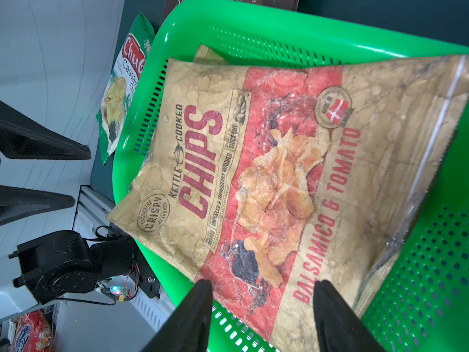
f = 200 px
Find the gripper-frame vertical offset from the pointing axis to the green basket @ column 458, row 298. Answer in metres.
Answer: Down: 0.021 metres
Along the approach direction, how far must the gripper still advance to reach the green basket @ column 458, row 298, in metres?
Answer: 0.012 metres
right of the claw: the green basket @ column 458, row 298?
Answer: Yes
